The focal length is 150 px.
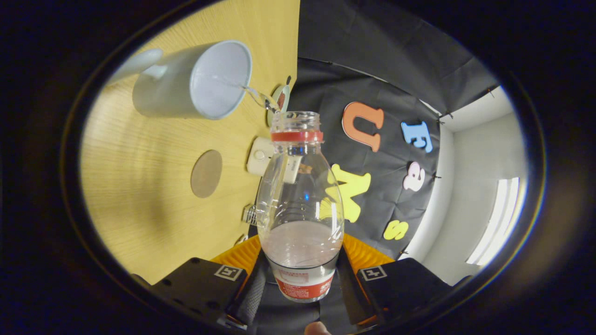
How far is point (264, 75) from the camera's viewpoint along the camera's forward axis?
0.368 metres

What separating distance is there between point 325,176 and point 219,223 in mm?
401

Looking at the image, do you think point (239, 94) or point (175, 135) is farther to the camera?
point (175, 135)

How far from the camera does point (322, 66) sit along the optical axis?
2.589 ft

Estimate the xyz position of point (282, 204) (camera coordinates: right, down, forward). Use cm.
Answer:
(-1.2, 2.1, 8.8)

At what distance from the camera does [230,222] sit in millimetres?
443

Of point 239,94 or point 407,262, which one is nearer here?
point 407,262

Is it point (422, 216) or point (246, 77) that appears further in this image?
point (422, 216)

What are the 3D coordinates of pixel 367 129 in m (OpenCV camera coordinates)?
(0.407, -0.317, 0.867)

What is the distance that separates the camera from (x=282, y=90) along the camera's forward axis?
1.630 feet

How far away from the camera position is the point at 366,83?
2.734ft

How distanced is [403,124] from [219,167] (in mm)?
1215

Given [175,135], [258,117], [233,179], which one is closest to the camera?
[175,135]

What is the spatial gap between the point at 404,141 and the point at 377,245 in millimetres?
939

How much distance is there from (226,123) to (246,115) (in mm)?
95

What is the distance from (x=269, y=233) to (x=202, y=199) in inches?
10.46

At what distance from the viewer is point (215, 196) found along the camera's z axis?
329 millimetres

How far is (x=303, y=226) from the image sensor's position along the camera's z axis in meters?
0.087

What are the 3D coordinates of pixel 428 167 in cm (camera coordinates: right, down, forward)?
(110.1, -5.6, 99.6)

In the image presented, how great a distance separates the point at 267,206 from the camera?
0.300ft

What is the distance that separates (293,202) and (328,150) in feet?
2.523

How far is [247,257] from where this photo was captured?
0.090 metres

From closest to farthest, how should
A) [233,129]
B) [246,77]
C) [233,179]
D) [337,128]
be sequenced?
[246,77] → [233,129] → [233,179] → [337,128]
